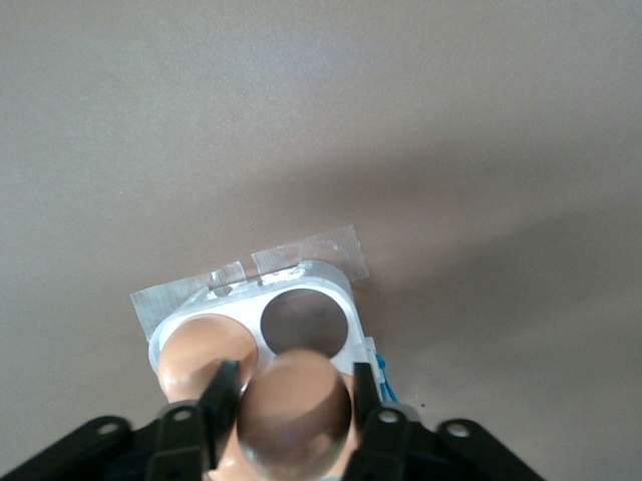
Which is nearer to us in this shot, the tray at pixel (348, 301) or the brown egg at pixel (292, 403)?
brown egg

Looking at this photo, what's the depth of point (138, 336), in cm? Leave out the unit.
22.3

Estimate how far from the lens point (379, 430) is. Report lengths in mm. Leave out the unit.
109

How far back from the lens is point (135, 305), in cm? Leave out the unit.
21.8

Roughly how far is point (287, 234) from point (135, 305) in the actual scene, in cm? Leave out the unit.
9.7

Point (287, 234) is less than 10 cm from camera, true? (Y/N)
N

